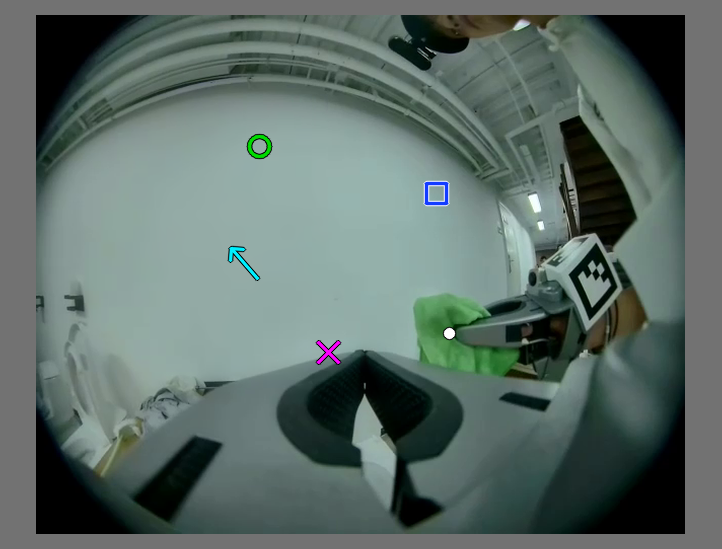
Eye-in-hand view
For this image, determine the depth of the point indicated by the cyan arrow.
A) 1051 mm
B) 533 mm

B

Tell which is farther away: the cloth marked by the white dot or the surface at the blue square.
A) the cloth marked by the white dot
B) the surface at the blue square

B

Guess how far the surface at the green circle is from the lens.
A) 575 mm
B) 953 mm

A

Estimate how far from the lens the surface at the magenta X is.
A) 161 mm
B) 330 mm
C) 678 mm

C

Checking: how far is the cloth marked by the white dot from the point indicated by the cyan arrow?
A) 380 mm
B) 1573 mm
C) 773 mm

C

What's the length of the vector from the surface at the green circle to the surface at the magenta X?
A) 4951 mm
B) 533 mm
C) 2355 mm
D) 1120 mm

D

